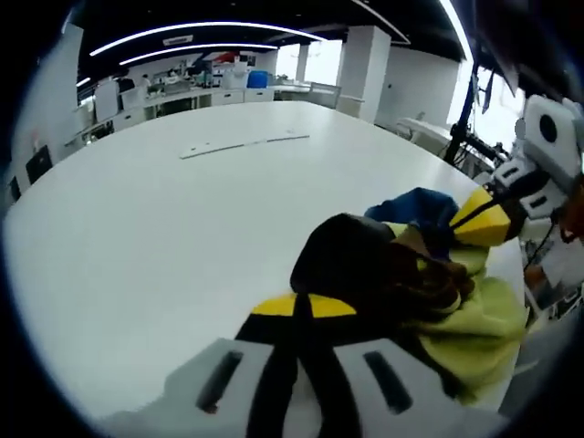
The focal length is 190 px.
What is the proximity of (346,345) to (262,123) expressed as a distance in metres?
0.560

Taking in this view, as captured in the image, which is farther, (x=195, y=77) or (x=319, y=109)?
(x=195, y=77)

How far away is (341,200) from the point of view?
0.244m

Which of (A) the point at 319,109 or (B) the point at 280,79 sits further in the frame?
(B) the point at 280,79

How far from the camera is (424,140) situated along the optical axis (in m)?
1.806

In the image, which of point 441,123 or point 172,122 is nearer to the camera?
point 172,122

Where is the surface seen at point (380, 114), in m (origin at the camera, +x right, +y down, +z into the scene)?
(2.196, -2.739, 4.393)

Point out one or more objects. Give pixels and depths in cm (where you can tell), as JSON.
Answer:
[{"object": "garment", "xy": [430, 284]}, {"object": "thin pale strip", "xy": [245, 143], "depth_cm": 36.2}, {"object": "white table", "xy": [164, 219], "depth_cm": 17.8}]

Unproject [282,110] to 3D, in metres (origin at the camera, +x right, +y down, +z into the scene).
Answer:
(-0.071, -0.421, 0.694)

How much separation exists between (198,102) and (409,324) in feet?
10.310

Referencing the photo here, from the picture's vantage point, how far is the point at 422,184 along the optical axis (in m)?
0.327

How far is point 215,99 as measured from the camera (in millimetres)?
1756

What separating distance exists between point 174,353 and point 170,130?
59.0cm

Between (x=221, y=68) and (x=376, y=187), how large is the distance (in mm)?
6517

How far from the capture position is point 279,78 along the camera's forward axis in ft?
14.384

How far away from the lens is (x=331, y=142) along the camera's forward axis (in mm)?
426

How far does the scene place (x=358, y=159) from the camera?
368 mm

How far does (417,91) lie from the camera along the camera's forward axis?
3339mm
